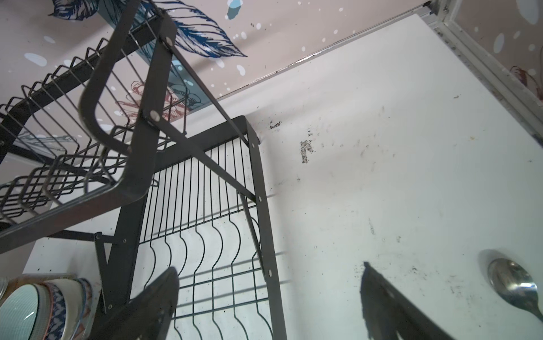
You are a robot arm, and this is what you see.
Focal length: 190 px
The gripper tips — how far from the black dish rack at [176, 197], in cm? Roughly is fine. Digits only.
37

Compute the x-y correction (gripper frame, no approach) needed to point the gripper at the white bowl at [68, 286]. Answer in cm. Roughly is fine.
32 left and 21 down

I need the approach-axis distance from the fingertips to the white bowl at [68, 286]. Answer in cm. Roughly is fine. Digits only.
13

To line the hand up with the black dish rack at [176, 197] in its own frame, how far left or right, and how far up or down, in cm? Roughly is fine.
20 left and 15 down

